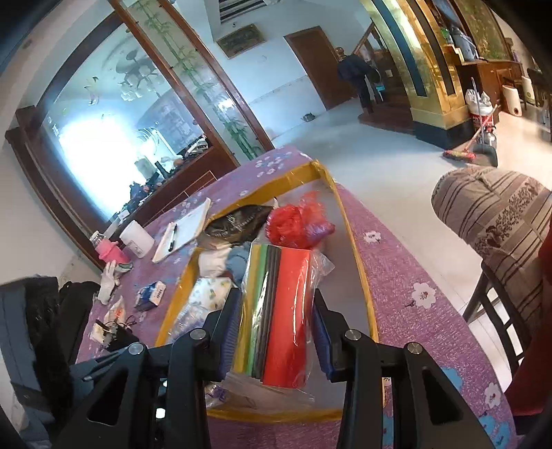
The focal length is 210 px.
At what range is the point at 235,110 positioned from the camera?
1.154 metres

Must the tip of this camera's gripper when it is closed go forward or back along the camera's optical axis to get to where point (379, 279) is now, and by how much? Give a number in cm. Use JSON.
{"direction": "forward", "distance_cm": 3.8}

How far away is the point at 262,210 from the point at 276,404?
24.3cm

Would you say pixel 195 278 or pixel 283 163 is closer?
pixel 195 278

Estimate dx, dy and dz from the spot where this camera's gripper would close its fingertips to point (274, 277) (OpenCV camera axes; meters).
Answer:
(0.000, -0.015, -0.011)

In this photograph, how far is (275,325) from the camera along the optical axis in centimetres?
10.5

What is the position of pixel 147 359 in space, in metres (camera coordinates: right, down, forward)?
(-0.049, 0.047, 0.063)

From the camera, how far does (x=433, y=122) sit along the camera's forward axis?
1.230 m

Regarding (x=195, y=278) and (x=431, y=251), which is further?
(x=431, y=251)

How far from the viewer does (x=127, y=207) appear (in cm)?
124.1

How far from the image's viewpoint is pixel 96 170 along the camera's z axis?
1216 mm

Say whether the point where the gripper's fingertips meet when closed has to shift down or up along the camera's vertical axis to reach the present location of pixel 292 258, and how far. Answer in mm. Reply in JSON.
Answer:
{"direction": "up", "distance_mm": 25}

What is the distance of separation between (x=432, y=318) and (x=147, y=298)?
419 mm

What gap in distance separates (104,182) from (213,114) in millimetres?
1072

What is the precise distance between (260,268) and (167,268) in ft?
1.291

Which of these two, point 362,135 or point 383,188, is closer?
point 383,188

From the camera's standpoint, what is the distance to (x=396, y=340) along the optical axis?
4.75 inches

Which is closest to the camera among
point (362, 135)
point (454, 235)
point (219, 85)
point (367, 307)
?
point (367, 307)

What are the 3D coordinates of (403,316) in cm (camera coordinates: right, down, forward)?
(10.0, 5.9, 13.1)

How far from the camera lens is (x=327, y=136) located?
271.9 centimetres

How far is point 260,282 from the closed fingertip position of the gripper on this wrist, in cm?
1.8

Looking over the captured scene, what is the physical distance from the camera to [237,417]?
0.110m

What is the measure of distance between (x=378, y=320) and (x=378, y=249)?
0.251 ft

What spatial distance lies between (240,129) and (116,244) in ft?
3.310

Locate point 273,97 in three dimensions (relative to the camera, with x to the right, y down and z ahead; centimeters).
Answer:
(3.2, -289.4, 364.5)

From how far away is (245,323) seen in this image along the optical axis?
10.9 centimetres

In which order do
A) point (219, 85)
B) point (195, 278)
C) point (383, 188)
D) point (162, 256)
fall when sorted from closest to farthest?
point (195, 278) → point (162, 256) → point (219, 85) → point (383, 188)
